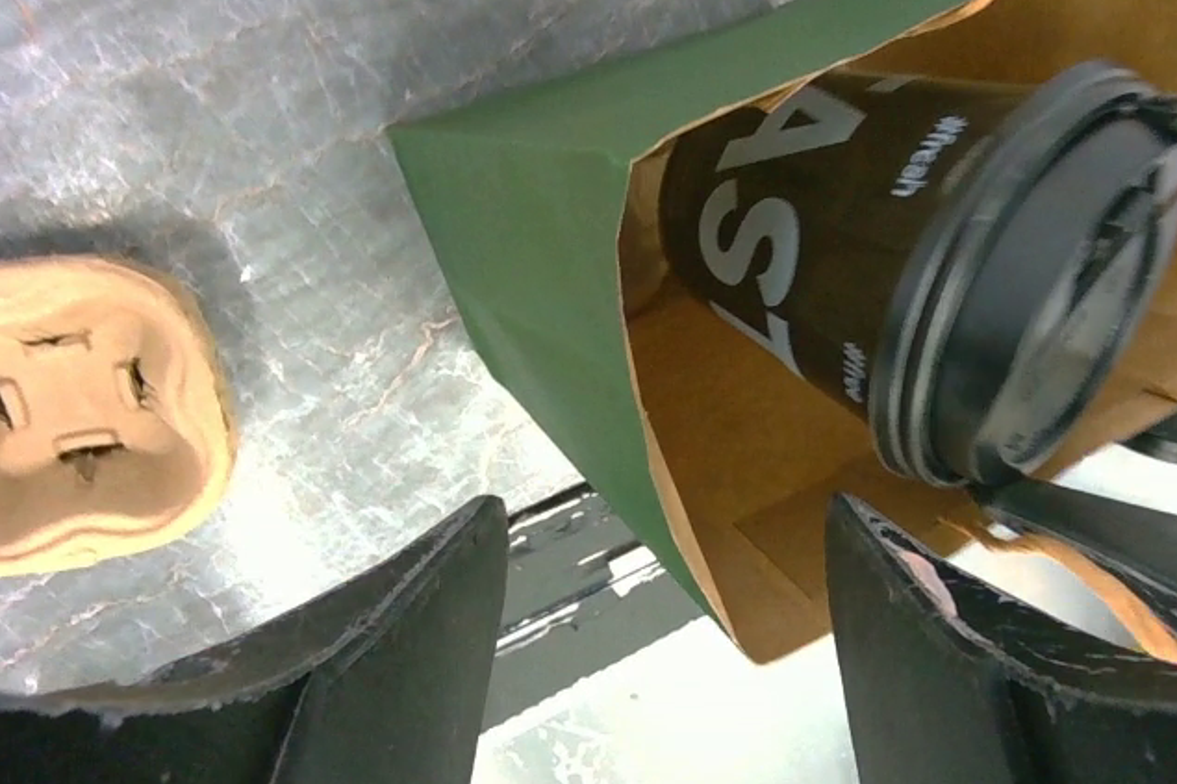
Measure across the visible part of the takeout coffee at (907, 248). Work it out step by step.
Physical size ≈ 7.7 cm
Edges: (796, 374), (1062, 74)
Apparent size = sqrt((1062 - 796)^2 + (374 - 74)^2) = 401 px
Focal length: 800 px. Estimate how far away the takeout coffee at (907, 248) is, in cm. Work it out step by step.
Depth = focal length * physical size / apparent size = 800 * 7.7 / 401 = 15.4 cm
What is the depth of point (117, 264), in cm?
26.8
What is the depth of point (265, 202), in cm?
34.0
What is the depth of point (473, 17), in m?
0.35
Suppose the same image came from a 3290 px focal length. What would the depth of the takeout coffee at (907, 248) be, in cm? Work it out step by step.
Depth = focal length * physical size / apparent size = 3290 * 7.7 / 401 = 63.2 cm
